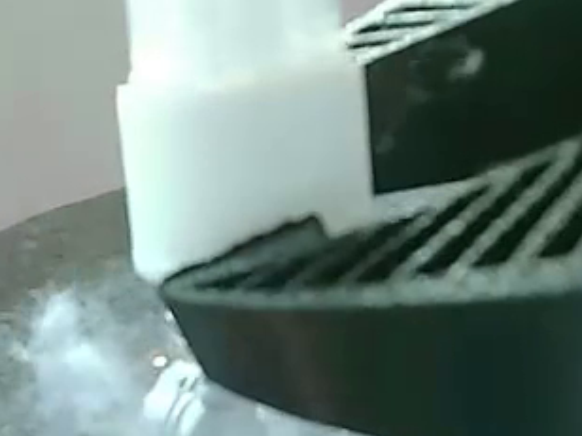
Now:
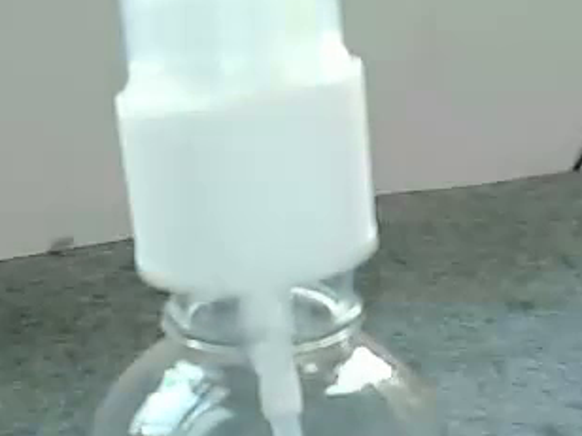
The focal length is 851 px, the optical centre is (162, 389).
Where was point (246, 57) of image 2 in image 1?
moved
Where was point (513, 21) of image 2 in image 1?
[85, 35]
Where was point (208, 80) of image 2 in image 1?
moved
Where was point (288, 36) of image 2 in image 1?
moved
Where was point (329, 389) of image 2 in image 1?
moved
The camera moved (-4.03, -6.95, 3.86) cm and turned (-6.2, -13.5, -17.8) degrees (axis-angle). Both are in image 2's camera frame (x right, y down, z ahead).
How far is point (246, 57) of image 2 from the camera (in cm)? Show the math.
Same point in image 1: it moved, so can't triangulate
Depth by eye ≈ 8.2 cm
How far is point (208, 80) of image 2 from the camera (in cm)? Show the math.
Same point in image 1: it moved, so can't triangulate
Depth by eye ≈ 8.3 cm
